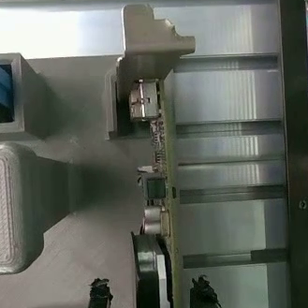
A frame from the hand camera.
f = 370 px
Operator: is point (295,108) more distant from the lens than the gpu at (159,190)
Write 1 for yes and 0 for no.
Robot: 1
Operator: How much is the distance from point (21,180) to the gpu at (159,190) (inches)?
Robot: 2.9 inches
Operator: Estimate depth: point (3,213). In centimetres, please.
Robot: 7.3 centimetres
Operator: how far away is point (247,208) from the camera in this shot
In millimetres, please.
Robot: 227 millimetres
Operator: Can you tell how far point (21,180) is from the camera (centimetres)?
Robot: 7.6 centimetres
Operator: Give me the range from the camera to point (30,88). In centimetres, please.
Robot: 18.6 centimetres
